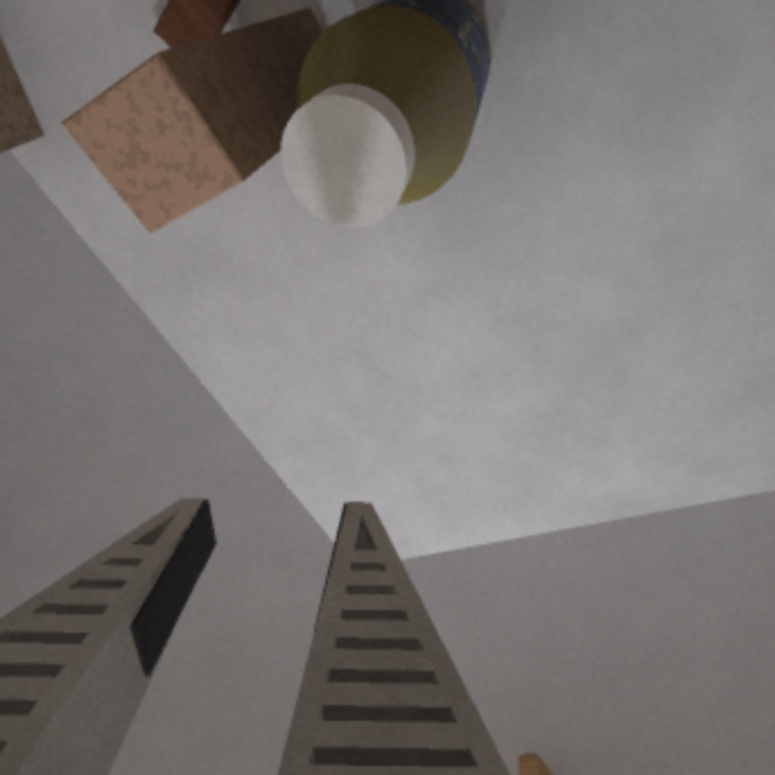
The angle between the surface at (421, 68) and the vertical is 23°.
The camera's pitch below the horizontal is 51°.
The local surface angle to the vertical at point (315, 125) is 90°.
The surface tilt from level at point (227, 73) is 90°.
